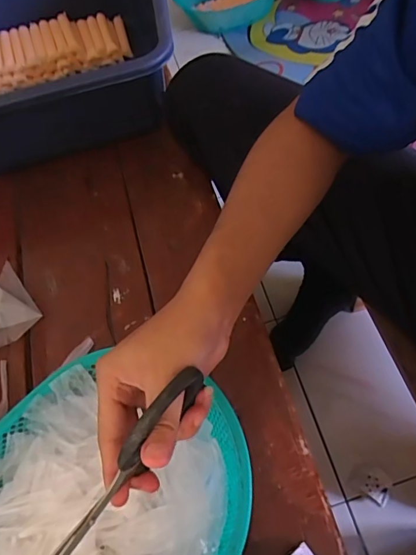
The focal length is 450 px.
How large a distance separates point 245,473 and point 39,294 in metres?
0.350

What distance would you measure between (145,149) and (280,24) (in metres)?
0.839

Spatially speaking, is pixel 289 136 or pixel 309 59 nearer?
pixel 289 136

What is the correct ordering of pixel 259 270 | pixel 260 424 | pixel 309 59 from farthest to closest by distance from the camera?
pixel 309 59 → pixel 260 424 → pixel 259 270

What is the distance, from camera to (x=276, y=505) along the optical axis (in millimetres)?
445

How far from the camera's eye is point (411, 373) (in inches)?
24.30

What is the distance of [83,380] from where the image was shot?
17.43 inches

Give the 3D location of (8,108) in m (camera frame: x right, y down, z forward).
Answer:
(-0.247, -0.211, 0.558)

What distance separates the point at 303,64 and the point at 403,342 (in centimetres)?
77.8

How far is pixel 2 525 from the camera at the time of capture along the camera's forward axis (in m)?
0.401

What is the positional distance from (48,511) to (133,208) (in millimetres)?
377

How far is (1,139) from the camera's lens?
2.017 feet

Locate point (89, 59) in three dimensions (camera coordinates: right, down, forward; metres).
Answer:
(-0.202, -0.372, 0.755)

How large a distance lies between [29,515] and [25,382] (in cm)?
17.0

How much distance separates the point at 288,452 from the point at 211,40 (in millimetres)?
1140

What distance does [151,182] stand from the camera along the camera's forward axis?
0.651 meters

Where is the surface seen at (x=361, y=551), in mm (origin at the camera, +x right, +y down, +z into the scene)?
(214, 380, 654)

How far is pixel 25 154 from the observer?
2.174 feet

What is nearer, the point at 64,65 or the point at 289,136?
the point at 289,136

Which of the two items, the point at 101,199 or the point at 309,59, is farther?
the point at 309,59

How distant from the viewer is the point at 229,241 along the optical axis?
352 mm

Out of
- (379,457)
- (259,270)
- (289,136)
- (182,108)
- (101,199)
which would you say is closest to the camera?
(259,270)

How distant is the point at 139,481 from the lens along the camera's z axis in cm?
31.1
